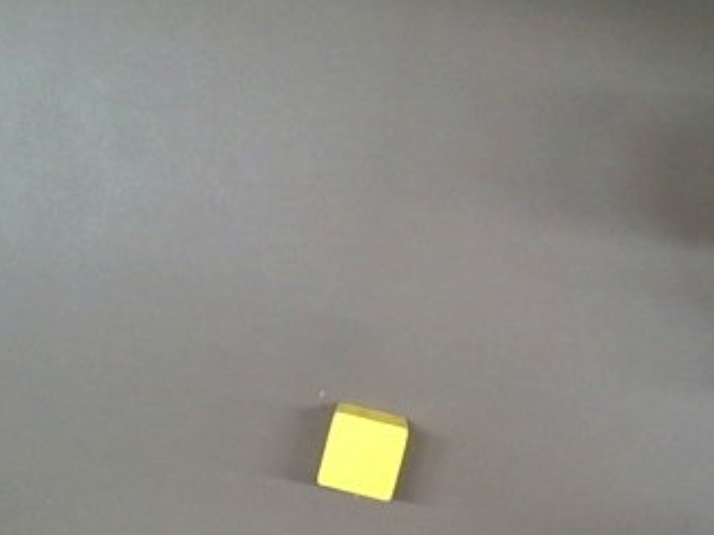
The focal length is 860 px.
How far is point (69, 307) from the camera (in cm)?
59.7
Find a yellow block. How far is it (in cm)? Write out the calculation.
Position in the image: (366, 440)
Edge pixels: (326, 442), (399, 460)
Apparent size = √((399 − 326)² + (460 − 442)²) = 75 px
Real size ≈ 4.8 cm
Distance from the camera = focal length × real size / apparent size = 860 × 4.8 / 75 = 55.0 cm
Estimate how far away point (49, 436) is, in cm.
60.2
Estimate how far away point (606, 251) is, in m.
0.59
